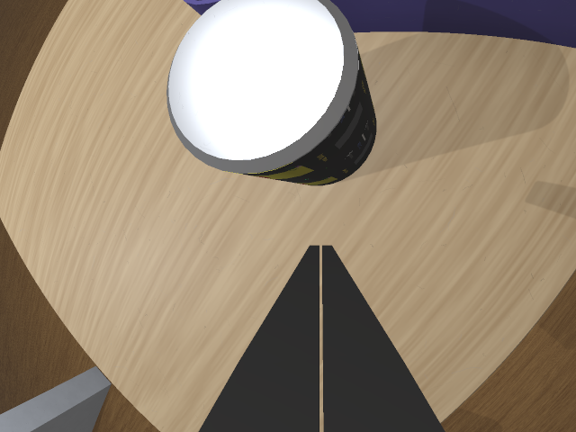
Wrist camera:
the can at [273, 92]–the spot at [454, 322] distance (cm) = 17.6
the can at [273, 92] depth (cm) = 10.4
depth to the spot at [431, 92] (cm) = 18.8
the spot at [317, 91] distance to camera (cm) = 10.0
the spot at [274, 131] camera depth (cm) = 10.4
the spot at [242, 321] camera range (cm) = 23.5
less depth (the spot at [412, 4] vs the spot at [408, 290]) = spot at [412, 4]
camera-to-spot at [454, 322] distance (cm) = 18.9
